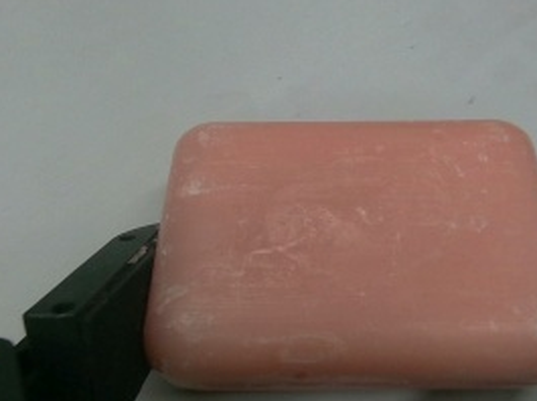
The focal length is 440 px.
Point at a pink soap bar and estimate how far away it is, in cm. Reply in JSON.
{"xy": [363, 268], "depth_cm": 7.1}
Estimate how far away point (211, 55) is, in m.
0.139
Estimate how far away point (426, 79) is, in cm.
13.6
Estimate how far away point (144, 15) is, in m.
0.147
